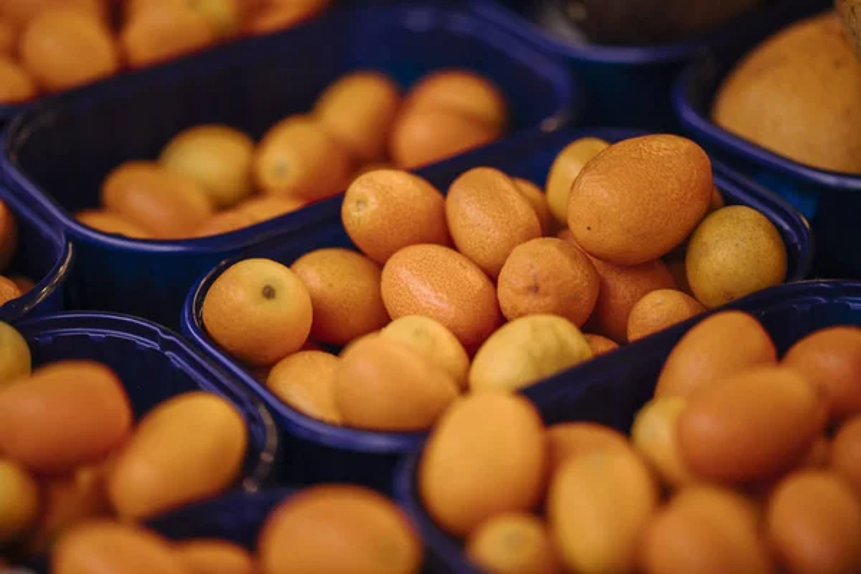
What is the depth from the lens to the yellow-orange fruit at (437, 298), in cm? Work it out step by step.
Opposite edges: (382, 269), (502, 321)
True size parallel to the image plane ≈ 3.5 cm
Apparent size = sqrt((502 - 382)^2 + (321 - 269)^2) = 131 px
Focal length ≈ 1970 px
Depth = focal length * true size / apparent size = 1970 * 3.5 / 131 = 52.6 cm
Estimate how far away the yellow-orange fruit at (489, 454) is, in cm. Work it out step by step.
Opposite edges: (468, 394), (468, 533)
True size parallel to the image plane ≈ 3.2 cm
Apparent size = 533 - 394 = 139 px
Depth = focal length * true size / apparent size = 1970 * 3.2 / 139 = 45.4 cm
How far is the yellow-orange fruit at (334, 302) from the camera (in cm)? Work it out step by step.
Opposite edges: (317, 249), (345, 345)
True size parallel to the image plane ≈ 2.7 cm
Apparent size = sqrt((345 - 317)^2 + (345 - 249)^2) = 100 px
Depth = focal length * true size / apparent size = 1970 * 2.7 / 100 = 53.2 cm
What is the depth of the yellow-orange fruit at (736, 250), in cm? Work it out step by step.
Opposite edges: (685, 258), (787, 258)
True size parallel to the image plane ≈ 2.8 cm
Apparent size = 787 - 685 = 102 px
Depth = focal length * true size / apparent size = 1970 * 2.8 / 102 = 54.1 cm
